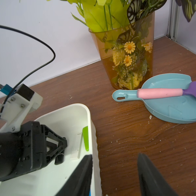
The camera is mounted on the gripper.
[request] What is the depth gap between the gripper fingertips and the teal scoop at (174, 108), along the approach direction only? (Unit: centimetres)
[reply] 15.8 centimetres ahead.
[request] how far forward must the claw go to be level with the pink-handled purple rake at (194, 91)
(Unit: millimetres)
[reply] That'd be 175 millimetres.
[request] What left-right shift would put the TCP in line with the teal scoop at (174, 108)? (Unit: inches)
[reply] Around 5.8 inches to the right.
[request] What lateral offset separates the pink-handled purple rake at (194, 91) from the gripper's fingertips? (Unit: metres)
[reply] 0.194 metres to the right to line up with the pink-handled purple rake at (194, 91).
